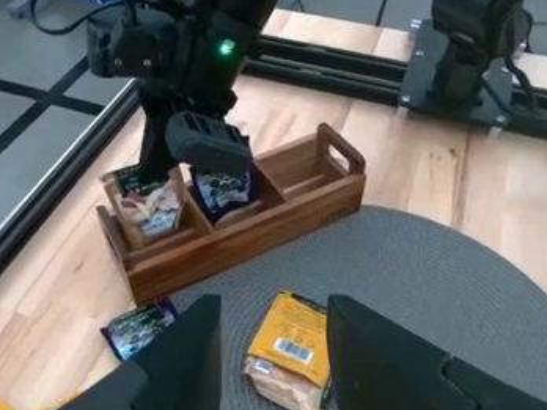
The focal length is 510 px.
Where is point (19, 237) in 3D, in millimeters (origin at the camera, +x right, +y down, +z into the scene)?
(-247, 32, 474)

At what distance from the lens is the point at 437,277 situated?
477mm

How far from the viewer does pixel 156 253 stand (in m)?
0.427

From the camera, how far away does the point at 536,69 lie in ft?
2.315

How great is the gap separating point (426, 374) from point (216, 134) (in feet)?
0.883

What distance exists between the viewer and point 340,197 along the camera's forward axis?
0.492 m

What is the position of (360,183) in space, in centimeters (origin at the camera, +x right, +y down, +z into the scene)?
(8.1, -2.0, 49.5)

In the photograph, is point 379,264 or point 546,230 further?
point 546,230

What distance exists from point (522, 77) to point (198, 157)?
0.463 meters

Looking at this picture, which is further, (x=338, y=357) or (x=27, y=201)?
(x=27, y=201)

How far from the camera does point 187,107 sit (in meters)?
0.360

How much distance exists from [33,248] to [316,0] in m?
2.426

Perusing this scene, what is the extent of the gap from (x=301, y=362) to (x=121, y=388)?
35.0 cm

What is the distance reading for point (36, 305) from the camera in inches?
17.09

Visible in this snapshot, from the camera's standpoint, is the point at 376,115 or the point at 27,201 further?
the point at 376,115

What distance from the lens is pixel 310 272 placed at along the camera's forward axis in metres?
0.474

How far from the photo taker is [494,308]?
456 mm

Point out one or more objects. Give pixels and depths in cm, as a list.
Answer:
- wooden tray (236, 217): 49.0 cm
